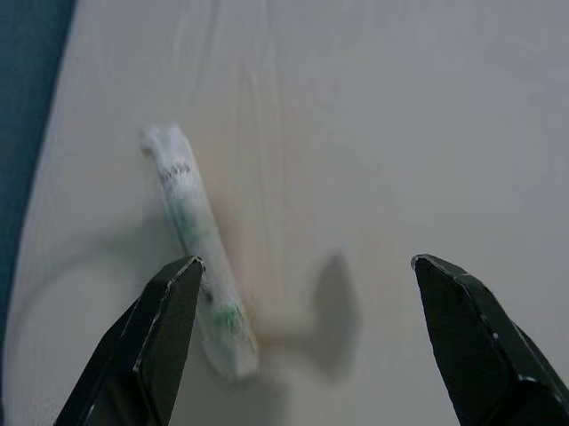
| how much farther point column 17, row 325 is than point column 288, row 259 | 3.3 cm |
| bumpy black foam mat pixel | no bumpy black foam mat in this image |
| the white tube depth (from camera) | 18.1 cm |
